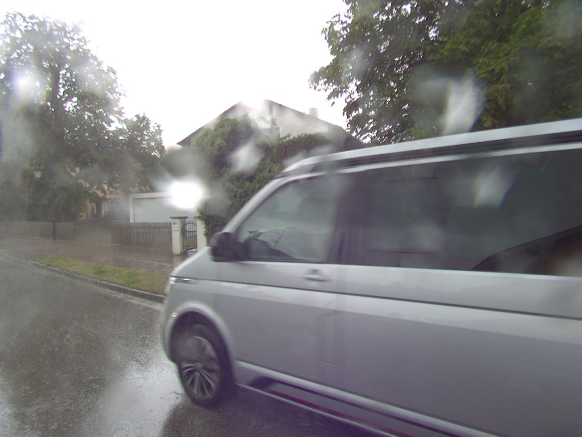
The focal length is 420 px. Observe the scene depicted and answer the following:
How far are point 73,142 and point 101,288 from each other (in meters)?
25.3

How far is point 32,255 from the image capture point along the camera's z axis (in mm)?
17686

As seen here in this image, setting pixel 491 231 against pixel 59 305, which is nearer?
pixel 491 231

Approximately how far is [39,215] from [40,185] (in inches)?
232

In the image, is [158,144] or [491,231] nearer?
[491,231]

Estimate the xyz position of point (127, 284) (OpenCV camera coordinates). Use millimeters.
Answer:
(-3729, 1448, 9412)

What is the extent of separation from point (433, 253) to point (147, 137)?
32.3m

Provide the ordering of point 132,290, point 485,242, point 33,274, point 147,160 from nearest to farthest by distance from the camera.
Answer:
point 485,242, point 132,290, point 33,274, point 147,160

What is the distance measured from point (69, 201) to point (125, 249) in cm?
1402

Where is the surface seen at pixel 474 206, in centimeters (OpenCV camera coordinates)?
(92, -6, 216)

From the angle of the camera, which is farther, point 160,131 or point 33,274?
point 160,131

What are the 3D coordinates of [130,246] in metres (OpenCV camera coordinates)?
(-6.80, 1.16, 17.50)

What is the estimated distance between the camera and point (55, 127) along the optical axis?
27.6 m

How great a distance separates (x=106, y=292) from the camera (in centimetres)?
956

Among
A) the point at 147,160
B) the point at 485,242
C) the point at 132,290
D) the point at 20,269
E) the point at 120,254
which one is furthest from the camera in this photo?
the point at 147,160

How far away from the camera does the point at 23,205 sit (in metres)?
31.3

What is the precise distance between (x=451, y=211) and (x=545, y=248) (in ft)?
1.45

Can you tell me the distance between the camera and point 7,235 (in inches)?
1338

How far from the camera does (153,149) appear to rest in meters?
32.1

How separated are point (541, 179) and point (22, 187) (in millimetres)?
32117

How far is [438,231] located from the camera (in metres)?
2.32

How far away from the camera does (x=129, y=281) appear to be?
9.75 metres

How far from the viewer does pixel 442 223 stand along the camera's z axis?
7.81ft
